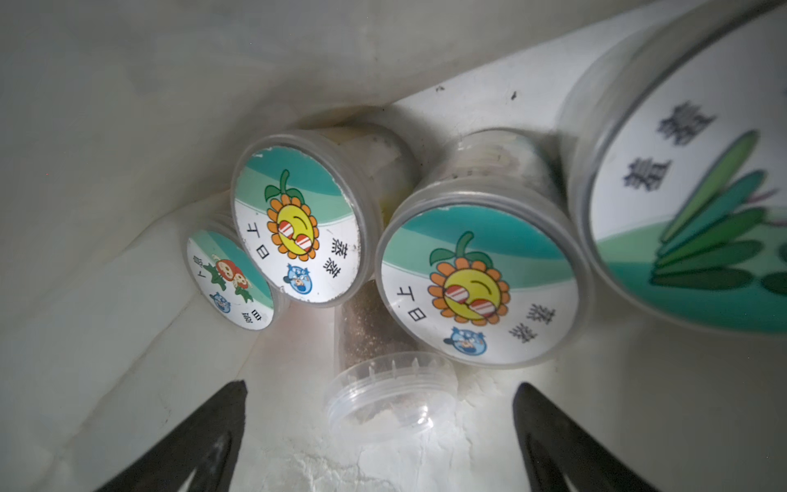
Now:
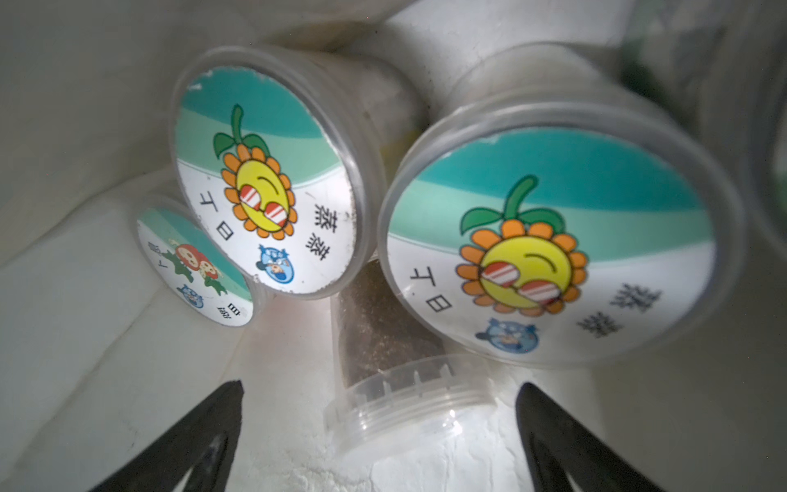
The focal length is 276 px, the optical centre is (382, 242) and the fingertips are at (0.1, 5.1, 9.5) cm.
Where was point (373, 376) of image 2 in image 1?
[362, 362]
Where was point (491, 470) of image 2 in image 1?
[452, 455]
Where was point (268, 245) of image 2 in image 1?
[294, 264]
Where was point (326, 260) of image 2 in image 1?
[337, 278]
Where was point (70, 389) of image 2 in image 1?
[124, 369]
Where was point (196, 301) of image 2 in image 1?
[224, 307]
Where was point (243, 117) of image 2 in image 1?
[288, 177]
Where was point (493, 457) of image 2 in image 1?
[455, 445]
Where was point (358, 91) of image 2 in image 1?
[366, 162]
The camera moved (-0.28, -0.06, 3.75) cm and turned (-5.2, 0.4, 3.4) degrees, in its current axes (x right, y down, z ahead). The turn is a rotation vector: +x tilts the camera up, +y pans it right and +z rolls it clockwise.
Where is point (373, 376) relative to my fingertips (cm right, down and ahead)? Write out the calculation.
Same point in image 1: (362, 362)
Lens distortion: small
Corrected for the turn = (362, 362) rotated by (5.2, -0.4, -3.4) degrees = (367, 334)
Disparity in y = 334 − 376 = -42 px
Pixels from centre = 334 − 242 = 92 px
Depth = (focal length × move down − pixels from centre × move ahead) / disparity = (276 × (-0.06) − 92 × 3.75) / (-42) = (-16.56 − 345) / (-42) = -361.56 / (-42) = 8.6 cm
Right of the camera ≈ -0.3 cm
Down from the camera ≈ 3.9 cm
Offset = (right, down, depth) − fingertips = (-0.3, 3.9, 8.6) − (0.1, 5.1, 9.5) = (-0.4, -1.2, -0.9) cm
Between the fingers? maybe
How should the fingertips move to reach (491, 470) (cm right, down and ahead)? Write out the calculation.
Same point in image 1: (452, 455)
Lens distortion: small
Corrected for the turn = (452, 455) rotated by (5.2, -0.4, -3.4) degrees = (457, 413)
Disparity in y = 413 − 470 = -57 px
Pixels from centre = 413 − 242 = 171 px
Depth = (focal length × move down − pixels from centre × move ahead) / disparity = (276 × (-0.06) − 171 × 3.75) / (-57) = (-16.56 − 641.25) / (-57) = -657.81 / (-57) = 11.5 cm
Right of the camera ≈ 4.6 cm
Down from the camera ≈ 8.9 cm
Offset = (right, down, depth) − fingertips = (4.6, 8.9, 11.5) − (0.1, 5.1, 9.5) = (4.5, 3.8, 2.0) cm
Between the fingers? no
